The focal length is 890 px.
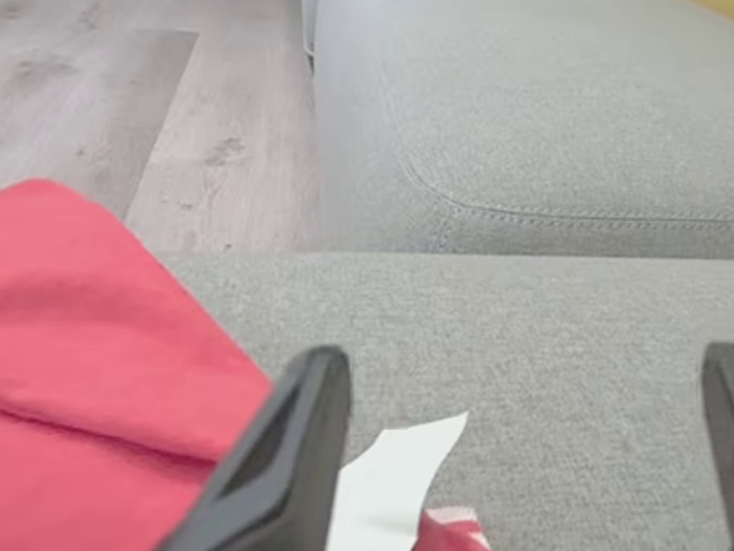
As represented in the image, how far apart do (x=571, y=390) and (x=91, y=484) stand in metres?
0.159

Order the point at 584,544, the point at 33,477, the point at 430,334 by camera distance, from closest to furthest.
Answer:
the point at 33,477 < the point at 584,544 < the point at 430,334

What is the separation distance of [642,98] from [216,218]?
2.462 ft

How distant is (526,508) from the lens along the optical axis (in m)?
0.228

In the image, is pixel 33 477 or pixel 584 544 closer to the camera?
pixel 33 477

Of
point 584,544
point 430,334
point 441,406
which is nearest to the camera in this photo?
point 584,544

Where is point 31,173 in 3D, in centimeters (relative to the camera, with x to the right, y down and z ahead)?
(-48.1, -14.9, 140.3)

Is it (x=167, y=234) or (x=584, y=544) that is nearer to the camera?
(x=584, y=544)

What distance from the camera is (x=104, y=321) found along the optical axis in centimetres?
21.1

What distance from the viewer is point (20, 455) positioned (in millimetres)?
172

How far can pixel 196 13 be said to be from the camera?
95.92 inches

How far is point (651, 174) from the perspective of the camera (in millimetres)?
575

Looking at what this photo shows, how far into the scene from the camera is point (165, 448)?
0.580 ft

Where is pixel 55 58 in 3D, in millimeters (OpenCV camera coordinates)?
(-624, -442, 1957)

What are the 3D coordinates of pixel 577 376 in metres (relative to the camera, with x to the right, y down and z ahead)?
(0.070, 0.034, 0.288)

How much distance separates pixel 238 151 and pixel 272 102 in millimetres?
287

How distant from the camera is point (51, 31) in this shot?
2.141 meters

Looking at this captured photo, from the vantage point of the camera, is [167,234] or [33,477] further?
[167,234]

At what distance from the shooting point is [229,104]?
5.759ft

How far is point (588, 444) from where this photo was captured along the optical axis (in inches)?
9.89

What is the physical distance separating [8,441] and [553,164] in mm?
457

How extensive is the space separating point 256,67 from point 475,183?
1.518 meters

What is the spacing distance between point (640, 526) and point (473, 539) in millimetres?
63
